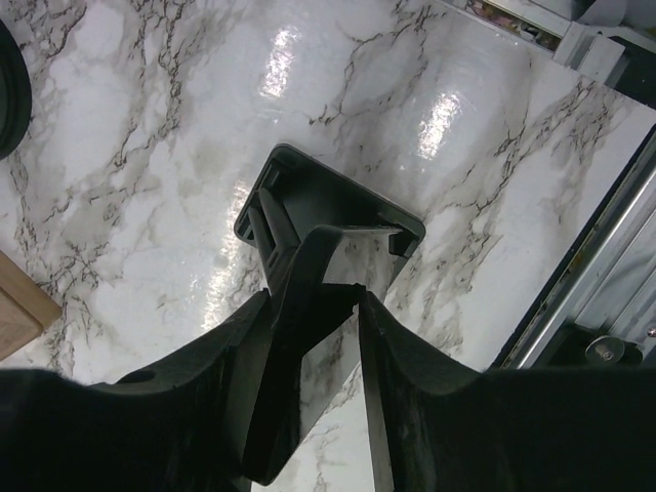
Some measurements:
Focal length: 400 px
The distance from the camera to the point at (303, 31) is 23.0 centimetres.
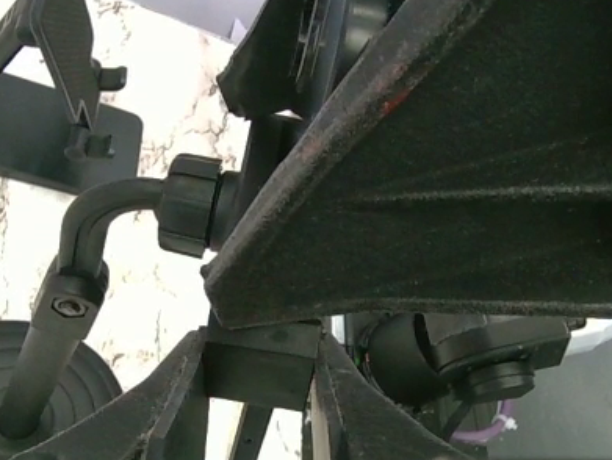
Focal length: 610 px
The distance from the camera to the point at (547, 86) is 8.6 centimetres.
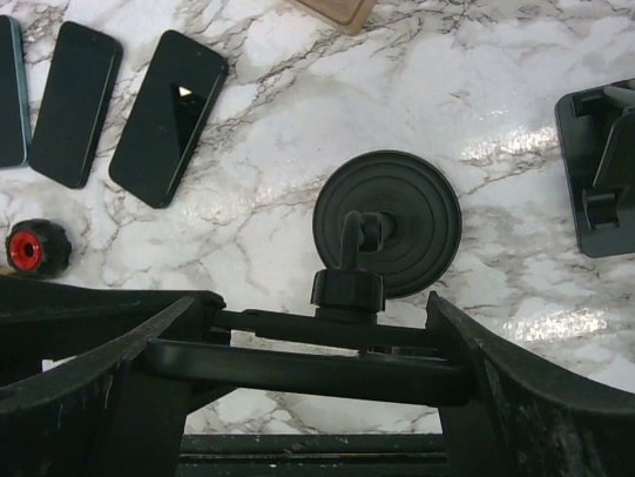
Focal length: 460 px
The distance from the camera to the point at (484, 93) is 33.3 centimetres.
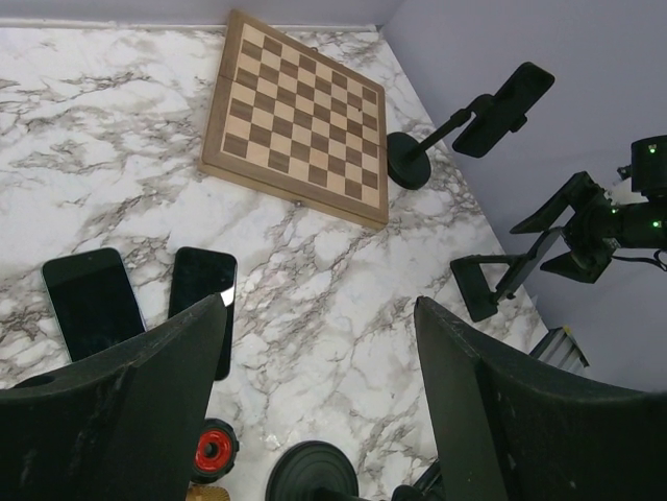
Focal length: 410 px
The distance from the camera to the point at (448, 248) is 72.9 centimetres.
